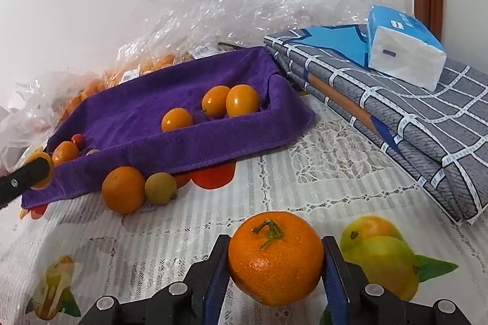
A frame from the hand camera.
check: width of the orange seen at x=274, y=249 < 5 centimetres?
yes
Next, the distance between the grey checked cloth seen at x=461, y=138 and the orange seen at x=274, y=249.
17.6 centimetres
what is distance of the orange seen at x=274, y=249 to the camera
9.1 centimetres
